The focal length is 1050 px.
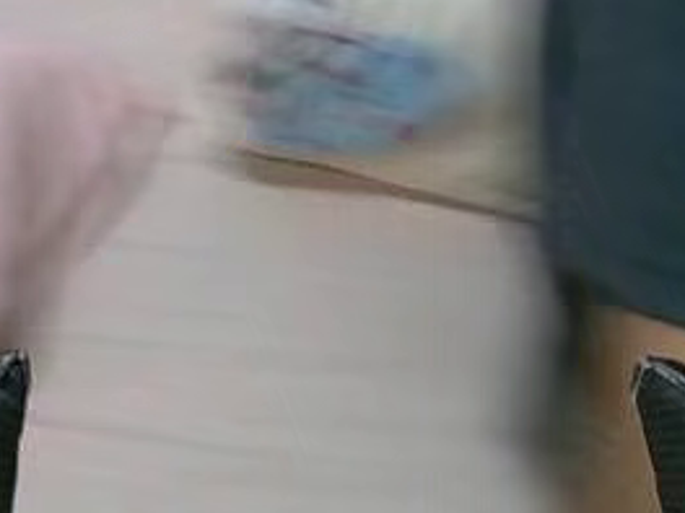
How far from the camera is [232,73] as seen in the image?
75.7 cm

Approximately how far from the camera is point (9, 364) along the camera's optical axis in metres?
0.11

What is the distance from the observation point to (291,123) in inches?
30.05

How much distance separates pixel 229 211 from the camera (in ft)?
2.61

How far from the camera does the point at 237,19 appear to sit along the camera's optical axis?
2.375ft

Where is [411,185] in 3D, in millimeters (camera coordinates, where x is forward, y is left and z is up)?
(811, -50, 54)

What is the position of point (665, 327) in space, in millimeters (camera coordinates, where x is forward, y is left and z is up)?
(392, -115, -26)

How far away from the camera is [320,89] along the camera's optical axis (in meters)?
0.74

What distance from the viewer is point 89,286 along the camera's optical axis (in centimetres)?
72.1

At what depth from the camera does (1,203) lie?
0.62 metres

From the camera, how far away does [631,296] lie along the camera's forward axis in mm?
404
